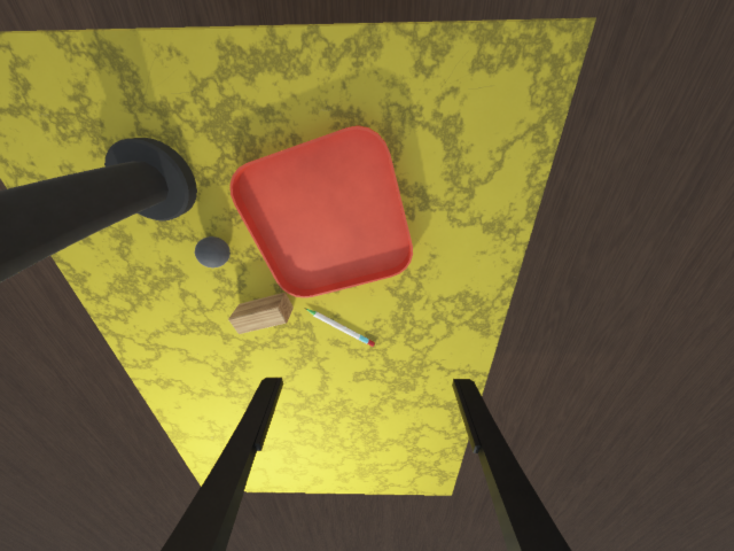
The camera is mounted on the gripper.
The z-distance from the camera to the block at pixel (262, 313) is 37.6 cm.
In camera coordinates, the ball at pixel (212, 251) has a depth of 33.4 cm.
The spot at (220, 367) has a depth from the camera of 48.8 cm.
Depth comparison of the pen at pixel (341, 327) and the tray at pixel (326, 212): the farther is the pen.
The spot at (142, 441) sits 189.1 cm from the camera.
